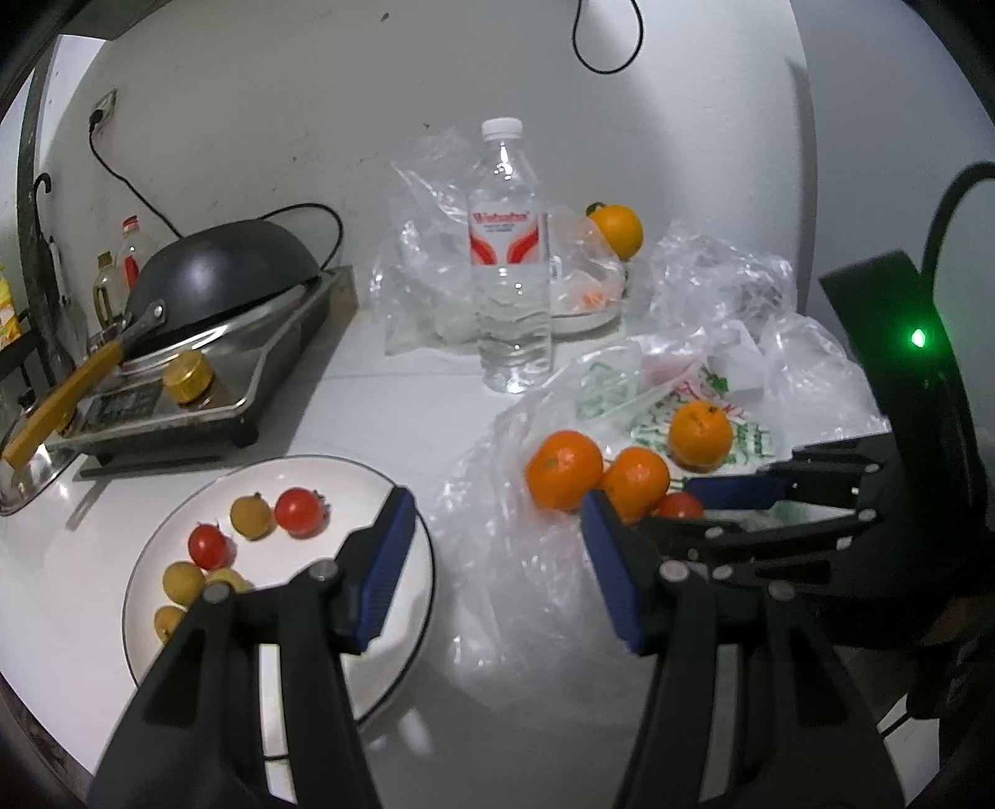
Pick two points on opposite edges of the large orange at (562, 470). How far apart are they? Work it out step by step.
True size ≈ 4.4 cm
Edge pixels: (535, 502), (591, 439)
Apparent size = sqrt((591 - 535)^2 + (502 - 439)^2) = 84 px
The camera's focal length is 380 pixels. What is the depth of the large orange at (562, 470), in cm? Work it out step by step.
Depth = focal length * true size / apparent size = 380 * 4.4 / 84 = 19.9 cm
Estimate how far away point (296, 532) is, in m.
0.179
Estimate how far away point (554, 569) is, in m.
0.161
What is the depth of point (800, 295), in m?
0.706
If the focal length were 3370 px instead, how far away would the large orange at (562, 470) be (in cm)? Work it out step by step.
Depth = focal length * true size / apparent size = 3370 * 4.4 / 84 = 176.5 cm
